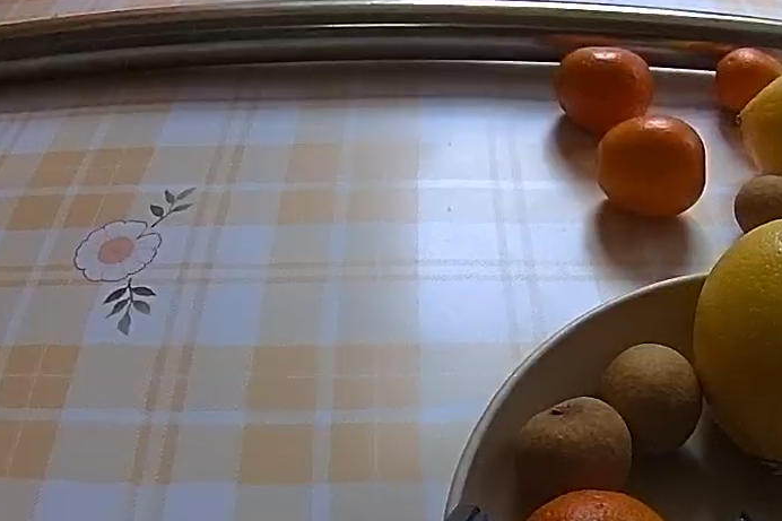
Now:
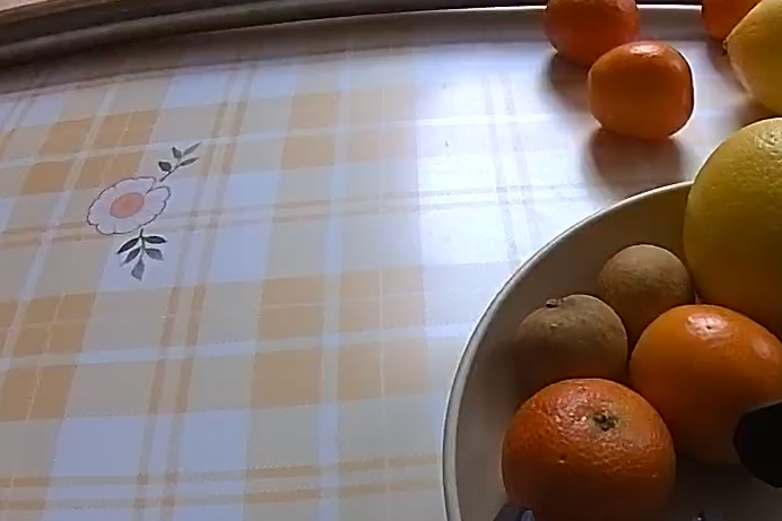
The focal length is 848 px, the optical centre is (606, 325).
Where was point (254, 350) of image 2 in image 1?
[243, 423]
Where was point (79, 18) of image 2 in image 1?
[77, 41]
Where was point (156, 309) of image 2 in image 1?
[142, 368]
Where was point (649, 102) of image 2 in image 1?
[661, 181]
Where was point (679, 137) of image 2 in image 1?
[688, 215]
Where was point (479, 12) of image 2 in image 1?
[488, 66]
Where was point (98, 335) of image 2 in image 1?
[82, 392]
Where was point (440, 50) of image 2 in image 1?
[446, 104]
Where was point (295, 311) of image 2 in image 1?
[286, 383]
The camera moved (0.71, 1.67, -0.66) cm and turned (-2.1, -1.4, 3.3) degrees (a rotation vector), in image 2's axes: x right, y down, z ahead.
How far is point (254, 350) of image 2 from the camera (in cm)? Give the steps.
Match in image 1: (243, 423)
Lens distortion: too large to triangulate
Depth by eye ≈ 22.1 cm
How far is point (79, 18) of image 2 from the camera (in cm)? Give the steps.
Match in image 1: (77, 41)
Lens distortion: too large to triangulate
Depth by eye ≈ 30.8 cm
